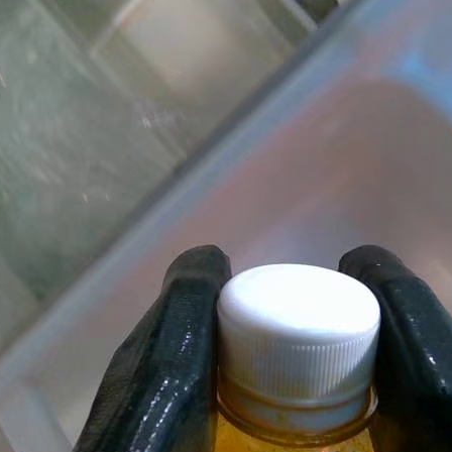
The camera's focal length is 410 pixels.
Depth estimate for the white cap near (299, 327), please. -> 0.064 m
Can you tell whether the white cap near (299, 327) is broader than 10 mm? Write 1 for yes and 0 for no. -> 1
